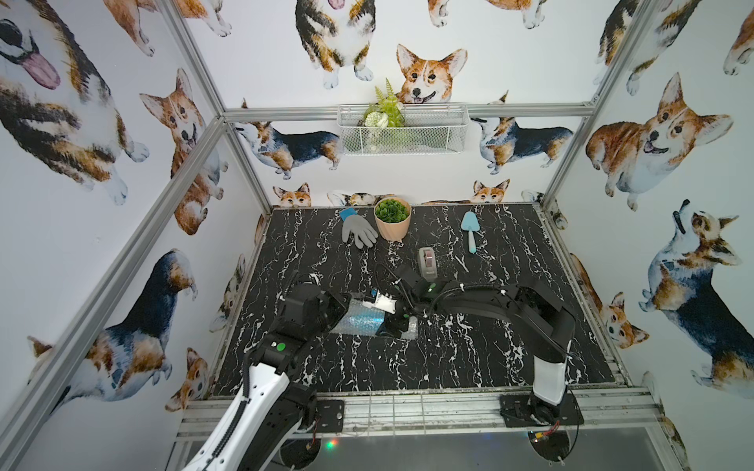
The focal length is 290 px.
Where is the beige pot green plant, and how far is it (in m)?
(392, 216), 1.047 m
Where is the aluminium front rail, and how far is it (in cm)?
(631, 409), 77.2 cm
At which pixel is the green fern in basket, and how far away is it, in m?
(386, 111), 0.838 m
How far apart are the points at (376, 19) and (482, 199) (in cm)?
77.9
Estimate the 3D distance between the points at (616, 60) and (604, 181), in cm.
34.7
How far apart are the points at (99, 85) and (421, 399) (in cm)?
98.7
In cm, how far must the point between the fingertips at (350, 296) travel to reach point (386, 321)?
11.6
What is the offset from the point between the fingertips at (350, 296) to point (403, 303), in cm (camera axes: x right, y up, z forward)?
13.9, -1.5, -1.5
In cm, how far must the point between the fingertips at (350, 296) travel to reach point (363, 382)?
24.5
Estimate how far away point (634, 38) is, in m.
0.787
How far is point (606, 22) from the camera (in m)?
0.791
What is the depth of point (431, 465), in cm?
69.5
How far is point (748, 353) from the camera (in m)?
0.565
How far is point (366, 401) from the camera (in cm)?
78.6
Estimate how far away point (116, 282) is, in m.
0.538
